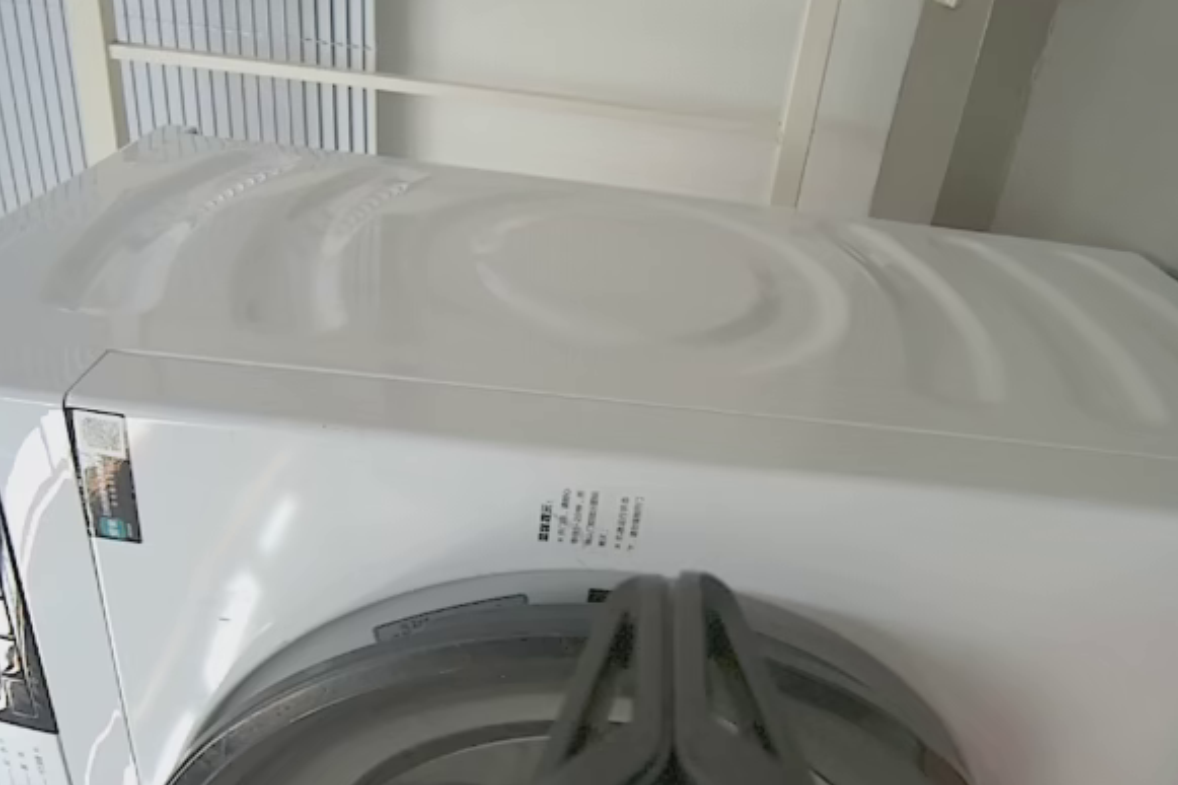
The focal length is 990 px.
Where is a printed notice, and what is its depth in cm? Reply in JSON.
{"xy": [591, 518], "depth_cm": 49.3}
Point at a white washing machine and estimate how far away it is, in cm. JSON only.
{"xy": [266, 431], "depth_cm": 46.6}
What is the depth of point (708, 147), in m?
1.444
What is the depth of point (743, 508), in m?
0.489
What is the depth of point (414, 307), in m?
0.591
